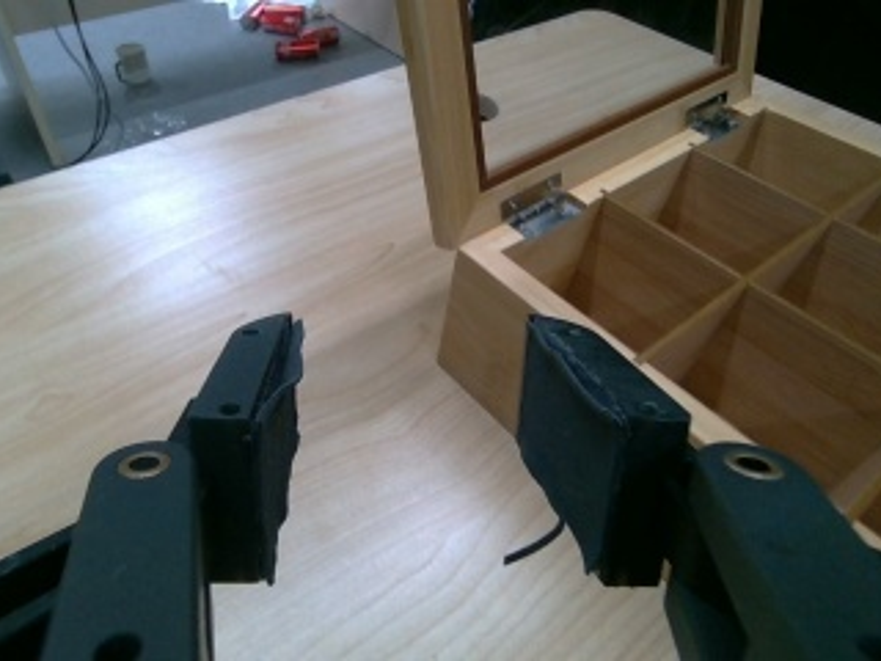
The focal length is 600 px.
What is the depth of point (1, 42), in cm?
134.4
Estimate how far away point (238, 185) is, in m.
0.392
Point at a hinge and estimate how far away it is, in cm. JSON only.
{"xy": [540, 207], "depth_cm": 25.9}
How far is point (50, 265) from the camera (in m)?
0.338
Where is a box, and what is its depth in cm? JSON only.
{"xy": [618, 177], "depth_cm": 27.5}
